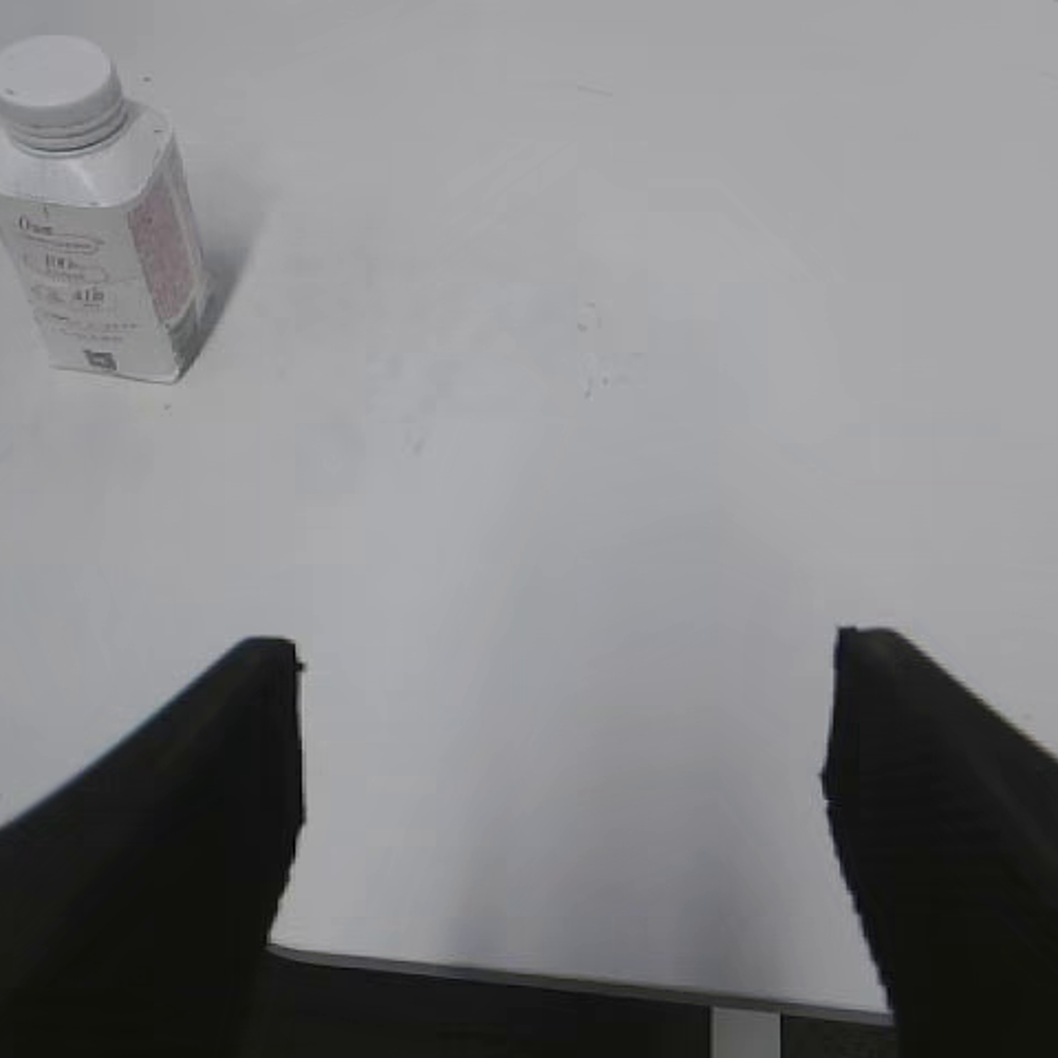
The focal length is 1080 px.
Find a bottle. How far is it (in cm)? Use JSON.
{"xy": [91, 256], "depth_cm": 38.8}
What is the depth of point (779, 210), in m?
0.542
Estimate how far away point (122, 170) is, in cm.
37.2
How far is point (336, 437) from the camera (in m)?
0.438
